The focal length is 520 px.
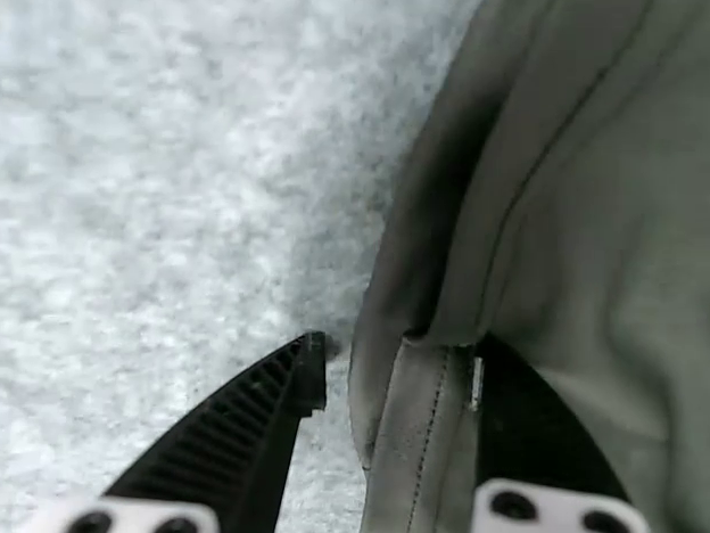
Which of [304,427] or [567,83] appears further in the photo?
[304,427]

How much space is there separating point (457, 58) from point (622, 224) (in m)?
0.047

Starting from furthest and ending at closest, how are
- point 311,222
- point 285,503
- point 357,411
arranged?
point 285,503 > point 357,411 > point 311,222

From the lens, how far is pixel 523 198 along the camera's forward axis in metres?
0.093

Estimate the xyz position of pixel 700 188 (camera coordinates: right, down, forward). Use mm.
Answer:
(62, -14, 94)

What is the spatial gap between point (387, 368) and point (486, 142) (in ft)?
0.182

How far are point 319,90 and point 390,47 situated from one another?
0.042 ft

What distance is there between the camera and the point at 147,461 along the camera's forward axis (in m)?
0.087

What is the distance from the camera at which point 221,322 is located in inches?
4.57

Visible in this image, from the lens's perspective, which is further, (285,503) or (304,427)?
(285,503)

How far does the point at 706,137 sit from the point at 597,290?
3.5cm

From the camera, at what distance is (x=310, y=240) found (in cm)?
10.2

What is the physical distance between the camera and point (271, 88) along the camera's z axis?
8.2 centimetres

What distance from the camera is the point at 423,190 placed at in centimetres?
9.1

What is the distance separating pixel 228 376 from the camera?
5.01 inches

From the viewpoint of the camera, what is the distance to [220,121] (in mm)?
85

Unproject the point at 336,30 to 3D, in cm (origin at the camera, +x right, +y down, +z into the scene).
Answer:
(-0.3, -3.5, 7.7)

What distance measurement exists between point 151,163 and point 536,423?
3.25 inches

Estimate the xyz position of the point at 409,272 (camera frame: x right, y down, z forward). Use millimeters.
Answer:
(11, 1, 102)

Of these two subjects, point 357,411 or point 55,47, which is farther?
point 357,411

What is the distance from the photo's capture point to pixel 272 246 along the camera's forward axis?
4.04 inches

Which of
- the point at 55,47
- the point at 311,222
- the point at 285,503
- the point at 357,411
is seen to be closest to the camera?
the point at 55,47
